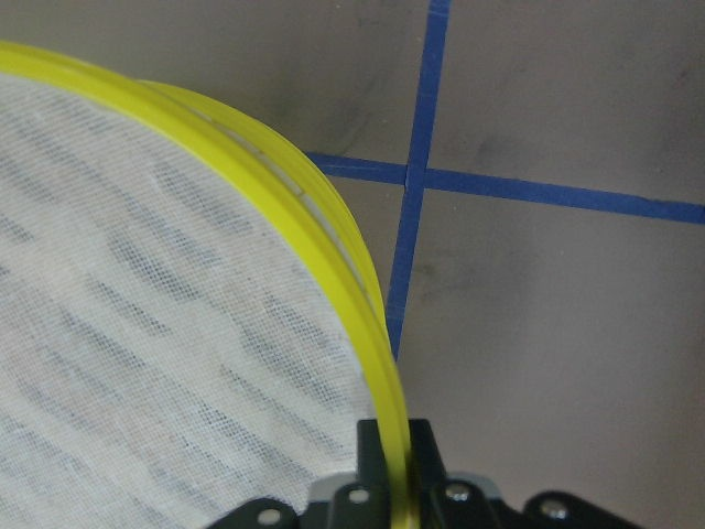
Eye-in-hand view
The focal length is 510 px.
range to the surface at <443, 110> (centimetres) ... 25.1
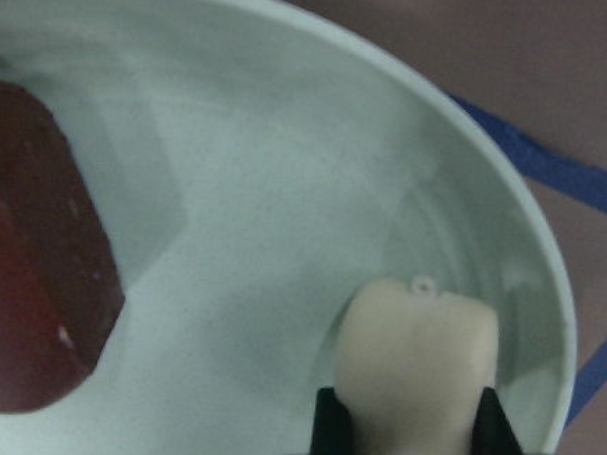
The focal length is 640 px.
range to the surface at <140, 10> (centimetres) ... 11.5
